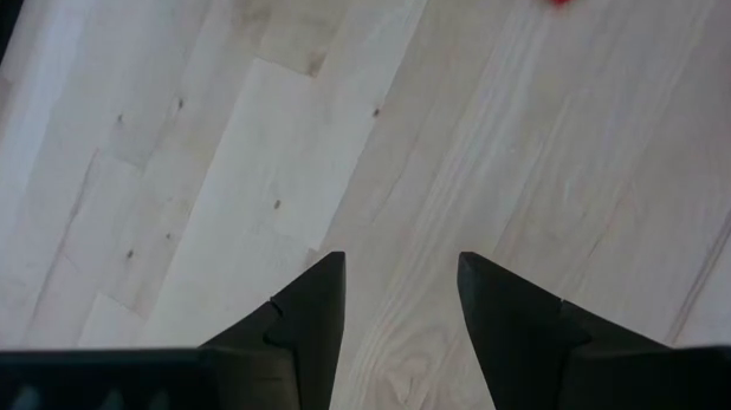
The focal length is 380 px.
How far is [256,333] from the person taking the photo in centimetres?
6.2

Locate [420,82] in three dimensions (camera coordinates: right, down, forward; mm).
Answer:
(32, -72, 225)

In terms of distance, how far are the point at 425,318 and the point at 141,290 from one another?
19.6 centimetres

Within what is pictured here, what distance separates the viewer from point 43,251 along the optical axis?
28.7 centimetres

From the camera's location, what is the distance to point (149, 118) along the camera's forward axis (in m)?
0.269

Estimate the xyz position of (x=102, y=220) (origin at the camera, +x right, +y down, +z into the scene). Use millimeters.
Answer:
(-190, 11, 276)

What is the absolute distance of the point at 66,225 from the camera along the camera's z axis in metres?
0.283

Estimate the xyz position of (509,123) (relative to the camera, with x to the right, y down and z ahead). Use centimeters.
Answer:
(8.0, -4.6, 21.3)

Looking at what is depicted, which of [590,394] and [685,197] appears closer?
[590,394]

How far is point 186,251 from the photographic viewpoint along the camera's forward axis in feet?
0.849

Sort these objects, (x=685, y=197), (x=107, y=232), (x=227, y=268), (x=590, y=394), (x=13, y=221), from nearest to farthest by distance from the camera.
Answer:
(x=590, y=394) < (x=685, y=197) < (x=227, y=268) < (x=107, y=232) < (x=13, y=221)

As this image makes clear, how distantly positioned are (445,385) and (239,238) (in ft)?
0.508

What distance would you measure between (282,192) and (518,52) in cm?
16.2

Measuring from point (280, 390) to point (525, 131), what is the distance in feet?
0.649

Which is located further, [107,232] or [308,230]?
[107,232]

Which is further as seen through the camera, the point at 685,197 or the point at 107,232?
the point at 107,232

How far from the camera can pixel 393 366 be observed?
8.81 inches

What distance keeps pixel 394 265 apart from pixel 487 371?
139 mm

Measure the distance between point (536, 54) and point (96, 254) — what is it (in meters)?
0.319

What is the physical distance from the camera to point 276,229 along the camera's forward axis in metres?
0.244

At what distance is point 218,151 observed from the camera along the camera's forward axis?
0.255m

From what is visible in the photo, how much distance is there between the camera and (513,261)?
8.26 inches

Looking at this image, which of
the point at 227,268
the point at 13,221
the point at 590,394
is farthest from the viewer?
the point at 13,221
